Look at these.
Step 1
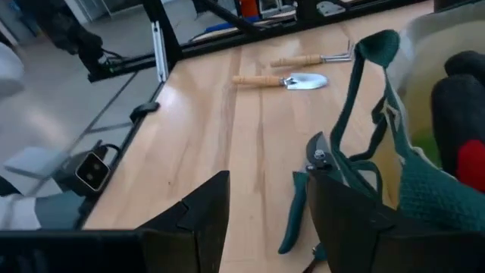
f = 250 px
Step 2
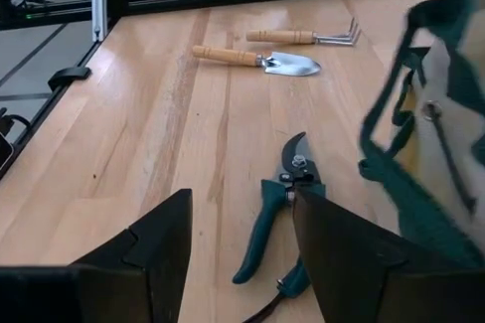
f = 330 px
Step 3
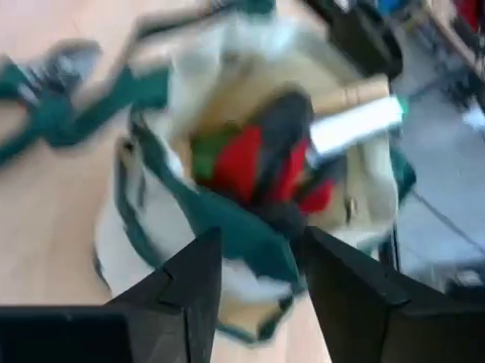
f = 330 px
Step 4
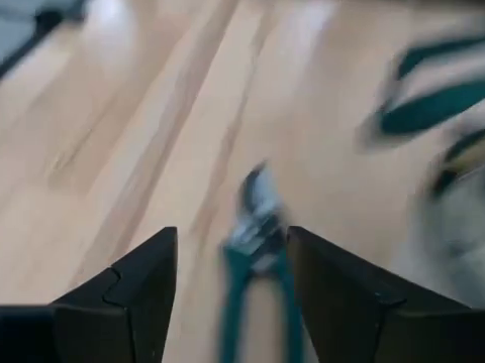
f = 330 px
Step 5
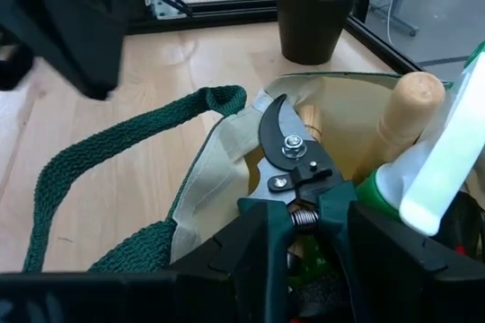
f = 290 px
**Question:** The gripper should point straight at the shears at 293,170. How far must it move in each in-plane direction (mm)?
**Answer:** 5 left, then 12 up

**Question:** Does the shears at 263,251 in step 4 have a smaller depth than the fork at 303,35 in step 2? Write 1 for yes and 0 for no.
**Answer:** 1

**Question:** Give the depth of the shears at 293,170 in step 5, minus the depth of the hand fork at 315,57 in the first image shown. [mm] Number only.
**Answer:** -340

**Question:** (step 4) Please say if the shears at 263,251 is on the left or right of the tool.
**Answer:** right

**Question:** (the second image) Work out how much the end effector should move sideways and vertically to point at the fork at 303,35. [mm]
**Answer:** 117 right, then 43 up

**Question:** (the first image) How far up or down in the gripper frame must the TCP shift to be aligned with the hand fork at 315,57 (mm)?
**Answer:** 35 up

